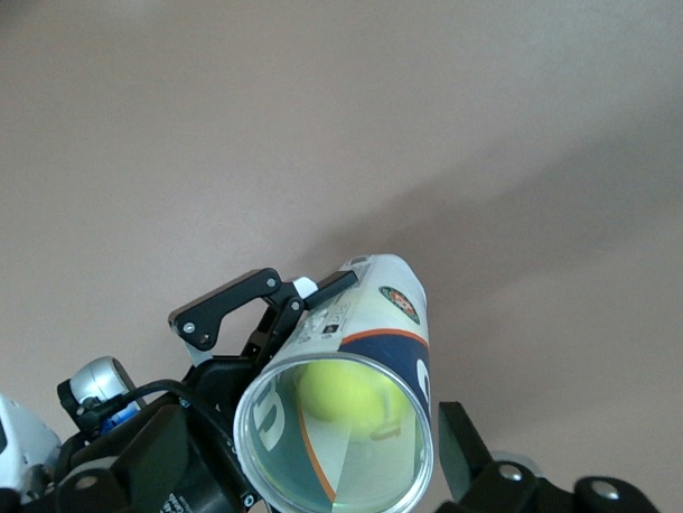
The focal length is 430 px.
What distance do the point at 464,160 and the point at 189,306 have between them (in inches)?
9.71

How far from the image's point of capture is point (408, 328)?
0.647ft

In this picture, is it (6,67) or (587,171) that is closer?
(587,171)

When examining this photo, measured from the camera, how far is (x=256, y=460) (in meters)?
0.18

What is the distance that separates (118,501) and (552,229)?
13.81 inches

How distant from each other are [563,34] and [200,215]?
1.138 ft

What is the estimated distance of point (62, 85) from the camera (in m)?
0.43

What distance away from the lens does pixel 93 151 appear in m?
0.44

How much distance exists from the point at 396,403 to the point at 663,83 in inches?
11.94

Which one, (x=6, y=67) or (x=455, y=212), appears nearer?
(x=455, y=212)

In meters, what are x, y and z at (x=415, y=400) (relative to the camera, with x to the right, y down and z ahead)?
(0.028, 0.054, 0.161)

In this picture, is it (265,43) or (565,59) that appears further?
(265,43)

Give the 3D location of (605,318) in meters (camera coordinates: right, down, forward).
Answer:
(0.223, 0.053, 0.363)

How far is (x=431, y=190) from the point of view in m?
0.37

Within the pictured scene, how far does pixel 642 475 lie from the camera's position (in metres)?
0.39

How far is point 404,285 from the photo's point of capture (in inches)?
9.92

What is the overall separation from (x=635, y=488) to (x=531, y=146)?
0.967 feet

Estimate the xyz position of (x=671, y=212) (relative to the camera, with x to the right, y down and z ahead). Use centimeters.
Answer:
(25.4, -3.4, 33.0)

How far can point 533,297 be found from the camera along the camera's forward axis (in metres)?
0.37

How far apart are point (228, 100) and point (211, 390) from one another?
0.27 m

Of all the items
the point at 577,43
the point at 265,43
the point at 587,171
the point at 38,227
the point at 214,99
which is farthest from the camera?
the point at 38,227

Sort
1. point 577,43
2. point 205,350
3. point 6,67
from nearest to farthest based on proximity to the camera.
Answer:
point 205,350, point 577,43, point 6,67

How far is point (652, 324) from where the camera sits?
13.97 inches
